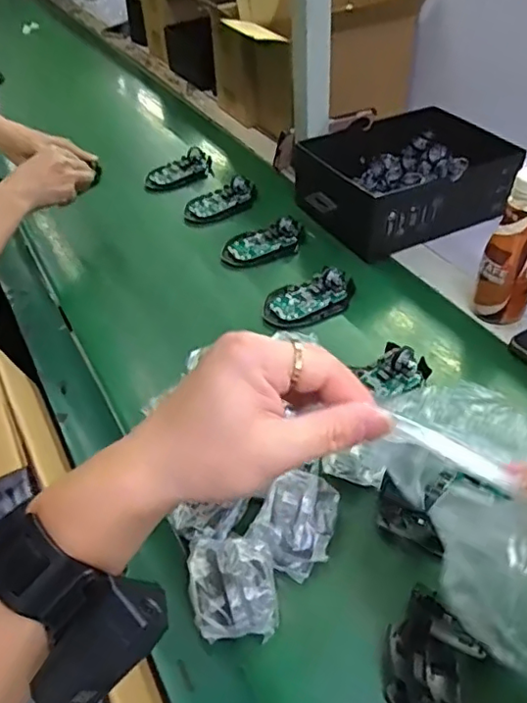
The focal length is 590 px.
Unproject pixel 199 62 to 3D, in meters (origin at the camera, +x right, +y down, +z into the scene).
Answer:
(-0.130, -0.584, 1.209)

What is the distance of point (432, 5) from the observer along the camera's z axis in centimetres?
90.9

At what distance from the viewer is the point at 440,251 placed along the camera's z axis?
76.5 cm

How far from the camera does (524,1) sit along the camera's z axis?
804 millimetres

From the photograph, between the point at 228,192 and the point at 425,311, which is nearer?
the point at 425,311

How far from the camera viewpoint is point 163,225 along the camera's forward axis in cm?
87.1

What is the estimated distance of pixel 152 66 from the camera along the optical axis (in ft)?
4.259

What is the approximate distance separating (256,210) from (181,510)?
1.675 ft

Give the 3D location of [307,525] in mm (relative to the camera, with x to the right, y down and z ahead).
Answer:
(34, 137, 459)

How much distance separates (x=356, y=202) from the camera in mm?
755

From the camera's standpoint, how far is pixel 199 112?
3.659 feet

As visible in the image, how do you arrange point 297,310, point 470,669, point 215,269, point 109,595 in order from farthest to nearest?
point 215,269, point 297,310, point 470,669, point 109,595

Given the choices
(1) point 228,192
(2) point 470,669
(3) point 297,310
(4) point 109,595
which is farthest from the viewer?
(1) point 228,192

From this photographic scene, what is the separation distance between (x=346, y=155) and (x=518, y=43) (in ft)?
0.898

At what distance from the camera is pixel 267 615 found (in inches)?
16.75

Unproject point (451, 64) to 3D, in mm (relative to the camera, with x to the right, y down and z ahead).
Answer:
(288, -440, 928)

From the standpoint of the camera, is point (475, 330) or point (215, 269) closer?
point (475, 330)

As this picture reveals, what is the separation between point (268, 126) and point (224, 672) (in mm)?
870

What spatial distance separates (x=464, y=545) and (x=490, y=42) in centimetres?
80.2

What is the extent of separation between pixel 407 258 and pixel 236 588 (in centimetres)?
48.9

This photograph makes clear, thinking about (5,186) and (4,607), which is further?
(5,186)

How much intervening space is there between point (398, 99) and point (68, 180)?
24.25 inches

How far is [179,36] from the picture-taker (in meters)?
1.276
